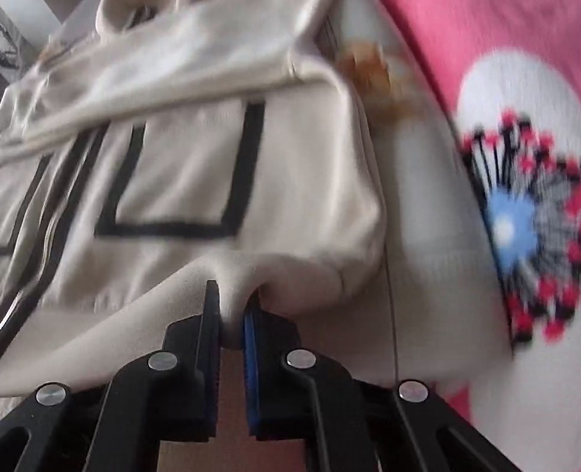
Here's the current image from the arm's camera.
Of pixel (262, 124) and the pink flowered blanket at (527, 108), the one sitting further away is pixel (262, 124).
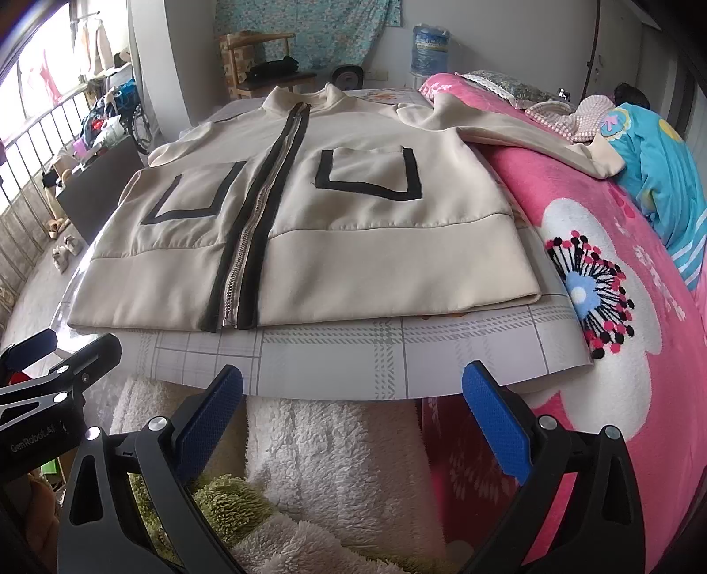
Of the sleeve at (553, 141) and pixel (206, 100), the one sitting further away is pixel (206, 100).
